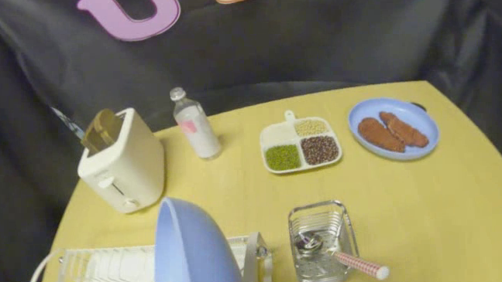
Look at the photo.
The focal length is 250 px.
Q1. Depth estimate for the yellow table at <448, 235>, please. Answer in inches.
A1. 11.8

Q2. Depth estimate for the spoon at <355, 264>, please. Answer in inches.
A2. 8.1

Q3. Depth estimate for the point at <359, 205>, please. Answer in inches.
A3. 15.5

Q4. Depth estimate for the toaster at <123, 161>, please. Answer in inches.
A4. 16.9

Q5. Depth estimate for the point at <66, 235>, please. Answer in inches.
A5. 20.8

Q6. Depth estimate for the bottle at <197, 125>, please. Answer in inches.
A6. 20.2

